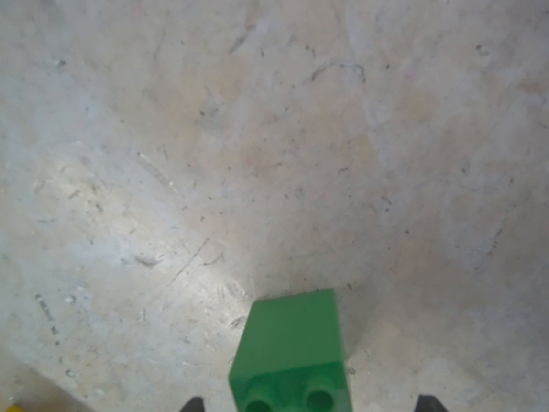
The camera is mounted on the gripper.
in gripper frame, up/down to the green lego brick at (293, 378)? 0.6 inches up
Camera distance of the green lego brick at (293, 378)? 3.3 inches
